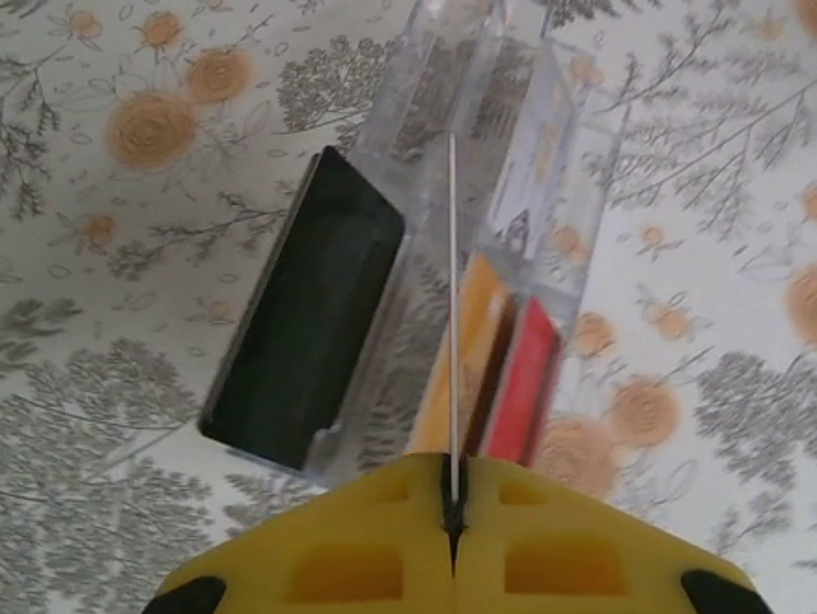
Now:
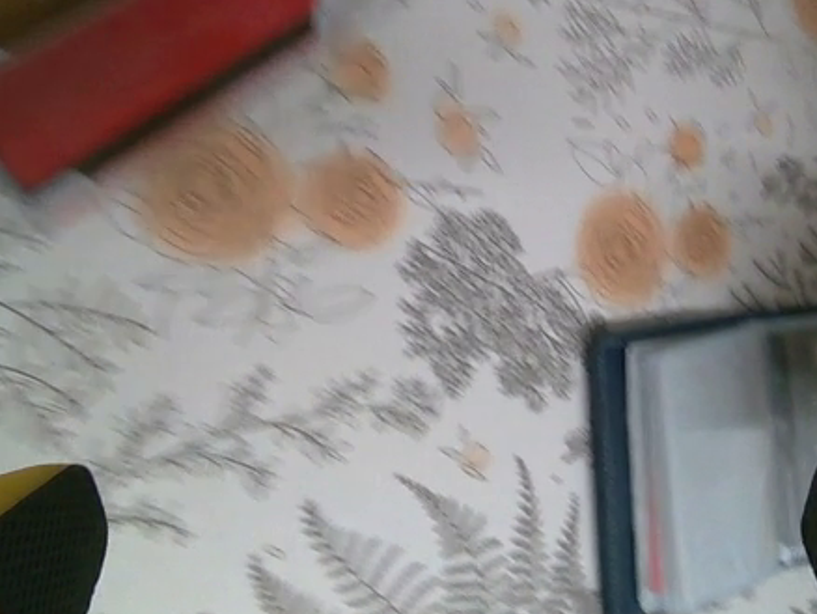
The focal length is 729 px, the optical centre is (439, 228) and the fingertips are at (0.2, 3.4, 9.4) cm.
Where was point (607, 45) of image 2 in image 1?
[717, 187]
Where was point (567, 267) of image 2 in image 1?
[802, 350]
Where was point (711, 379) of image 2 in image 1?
out of view
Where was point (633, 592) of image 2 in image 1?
out of view
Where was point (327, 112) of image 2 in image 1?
[593, 373]
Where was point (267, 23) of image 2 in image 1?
[541, 363]
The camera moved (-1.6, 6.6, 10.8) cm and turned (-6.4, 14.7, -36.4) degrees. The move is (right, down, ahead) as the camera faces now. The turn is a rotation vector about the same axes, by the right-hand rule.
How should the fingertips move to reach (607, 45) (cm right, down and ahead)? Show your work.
In image 1: (717, 187)
Lens distortion: small
Corrected for the turn = (717, 187) rotated by (6.4, -14.7, 36.4) degrees = (526, 222)
Parallax in y = 222 − 45 = 177 px
Pixels from centre = 222 − 228 = -6 px
Depth = (focal length × move down − pixels from centre × move ahead) ÷ parallax = (729 × 6.6 − (-6) × 10.8) ÷ 177 = (4811.4 − (-64.8)) ÷ 177 = 4876.2 ÷ 177 = 27.5 cm
Right of the camera = (x − centre x) × depth ÷ focal length = (607 − 439) × 27.5 ÷ 729 = 6.3 cm
Down from the camera = (y − centre y) × depth ÷ focal length = (45 − 228) × 27.5 ÷ 729 = -6.9 cm
From the fingertips = (right, down, depth) − fingertips = (6.3, -6.9, 27.5) − (0.2, 3.4, 9.4) = (6.1, -10.3, 18.1) cm
Would the fingertips close on that exact spot? no
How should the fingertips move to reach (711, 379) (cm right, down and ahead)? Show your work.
In image 1: out of view, so can't triangulate
Depth by eye ≈ 26.9 cm
Right of the camera = (x − centre x) × depth ÷ focal length = (711 − 439) × 26.9 ÷ 729 = 10.0 cm
Down from the camera = (y − centre y) × depth ÷ focal length = (379 − 228) × 26.9 ÷ 729 = 5.6 cm
From the fingertips = (right, down, depth) − fingertips = (10.0, 5.6, 26.9) − (0.2, 3.4, 9.4) = (9.8, 2.2, 17.5) cm
Would the fingertips close on that exact spot? no
